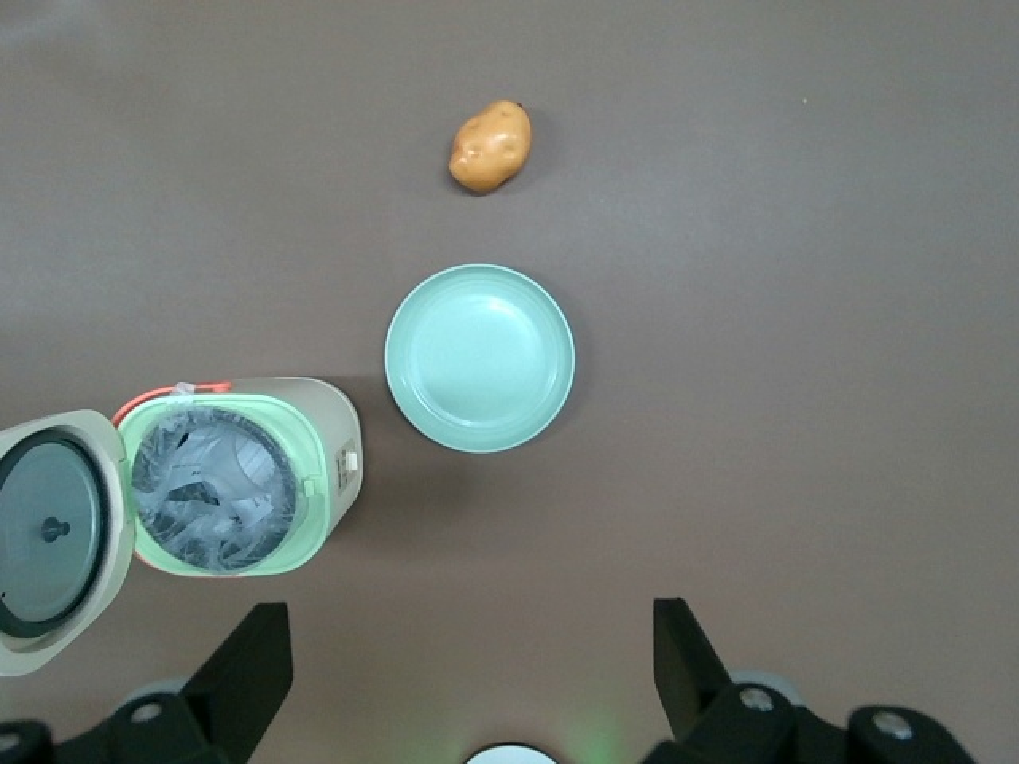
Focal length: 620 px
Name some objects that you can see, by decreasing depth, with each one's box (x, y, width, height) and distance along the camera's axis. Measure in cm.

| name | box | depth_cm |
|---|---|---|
| turquoise plate | [385, 264, 190, 190] | 66.0 |
| brown potato | [449, 100, 83, 94] | 58.7 |
| clear plastic bag | [132, 403, 166, 170] | 50.3 |

